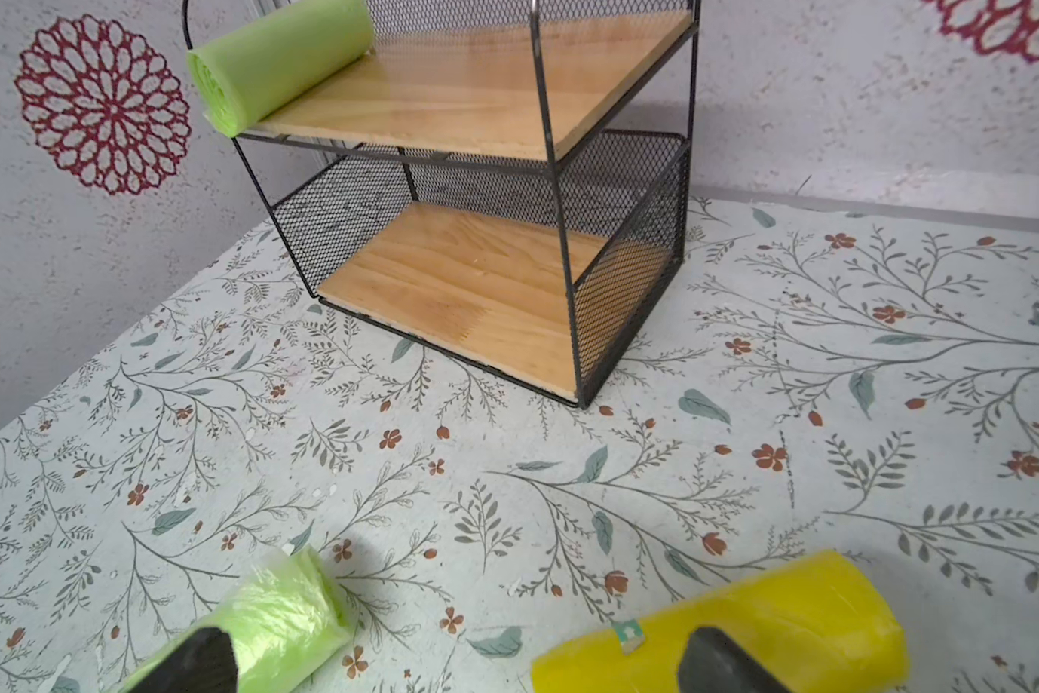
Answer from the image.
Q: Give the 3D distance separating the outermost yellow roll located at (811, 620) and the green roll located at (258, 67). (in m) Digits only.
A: 0.423
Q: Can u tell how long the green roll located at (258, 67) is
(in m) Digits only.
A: 0.138
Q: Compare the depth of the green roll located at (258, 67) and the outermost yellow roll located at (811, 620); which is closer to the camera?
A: outermost yellow roll
